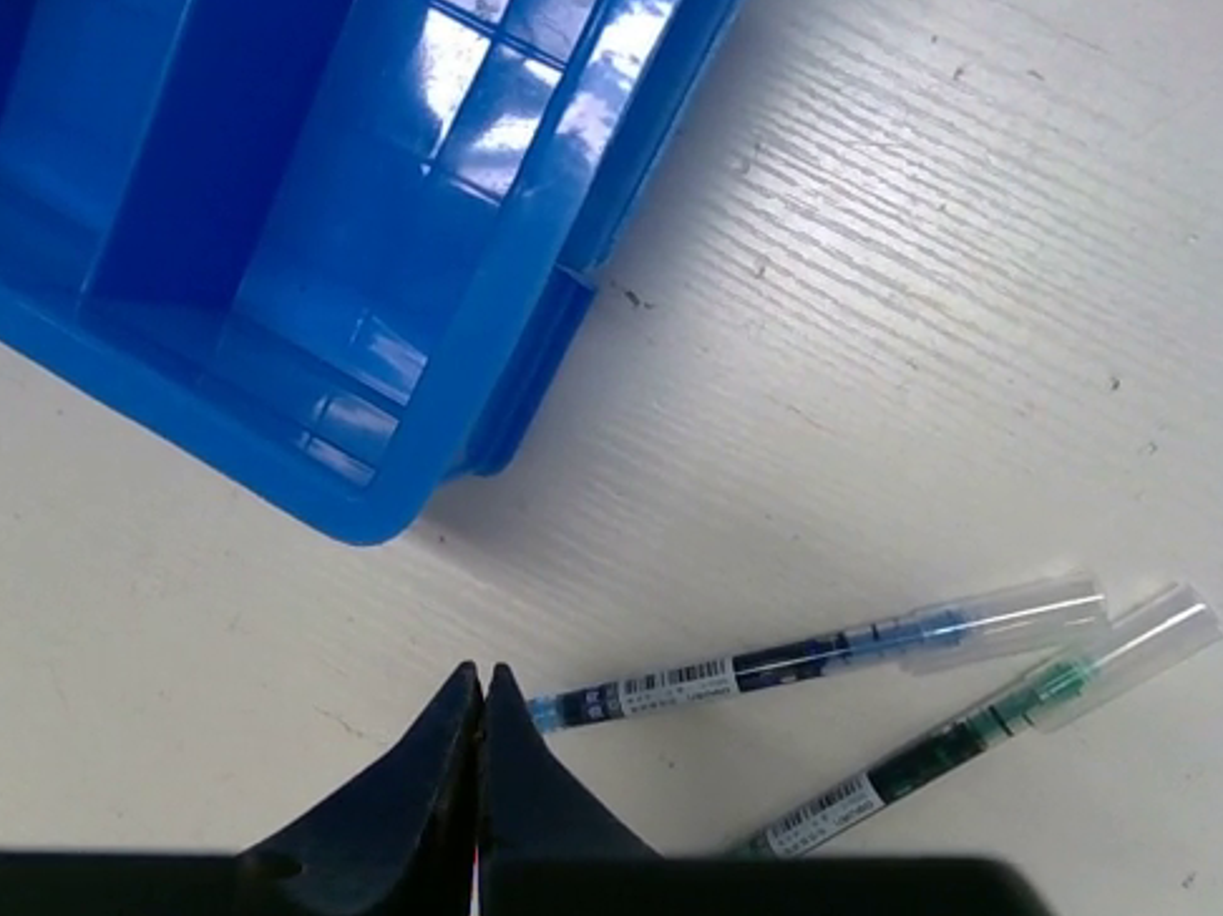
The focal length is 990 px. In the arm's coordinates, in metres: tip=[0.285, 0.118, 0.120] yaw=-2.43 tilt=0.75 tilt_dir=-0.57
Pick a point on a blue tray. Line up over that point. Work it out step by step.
Blue tray: pixel (298, 207)
Spot straight below the gripper: (606, 571)
Gap right in the image ~ -0.079 m
Gap up in the image ~ 0.091 m
Image right, in the arm's axes = (cos(yaw), sin(yaw)) = (cos(-2.43), sin(-2.43)) = (-0.757, -0.653)
Image up, in the arm's axes = (-sin(yaw), cos(yaw)) = (0.653, -0.757)
Move = gap right * image right + gap up * image up = -0.079 * (-0.757, -0.653) + 0.091 * (0.653, -0.757) = (0.119, -0.017) m
New position = tip + move = (0.285, 0.118) + (0.119, -0.017) = (0.404, 0.101) m
Distance to move = sqrt(0.119**2 + (-0.017)**2) = 0.120 m
Already lined up (within 0.02 m)? 0.120 >= 0.02, so no
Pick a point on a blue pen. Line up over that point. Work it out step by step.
Blue pen: pixel (1045, 612)
Spot straight below the gripper: (606, 571)
Gap right in the image ~ 0.104 m
Gap up in the image ~ -0.004 m
Image right, in the arm's axes = (cos(yaw), sin(yaw)) = (cos(-2.43), sin(-2.43)) = (-0.757, -0.653)
Image up, in the arm's axes = (-sin(yaw), cos(yaw)) = (0.653, -0.757)
Move = gap right * image right + gap up * image up = 0.104 * (-0.757, -0.653) + (-0.004) * (0.653, -0.757) = (-0.081, -0.065) m
New position = tip + move = (0.285, 0.118) + (-0.081, -0.065) = (0.204, 0.053) m
Distance to move = sqrt((-0.081)**2 + (-0.065)**2) = 0.104 m
Already lined up (within 0.02 m)? 0.104 >= 0.02, so no
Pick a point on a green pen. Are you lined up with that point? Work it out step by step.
Green pen: pixel (1168, 630)
Spot straight below the gripper: (606, 571)
Gap right in the image ~ 0.130 m
Gap up in the image ~ -0.007 m
Image right, in the arm's axes = (cos(yaw), sin(yaw)) = (cos(-2.43), sin(-2.43)) = (-0.757, -0.653)
Image up, in the arm's axes = (-sin(yaw), cos(yaw)) = (0.653, -0.757)
Move = gap right * image right + gap up * image up = 0.130 * (-0.757, -0.653) + (-0.007) * (0.653, -0.757) = (-0.103, -0.080) m
New position = tip + move = (0.285, 0.118) + (-0.103, -0.080) = (0.182, 0.038) m
Distance to move = sqrt((-0.103)**2 + (-0.080)**2) = 0.130 m
Lined up (within 0.02 m)? 0.130 >= 0.02, so no
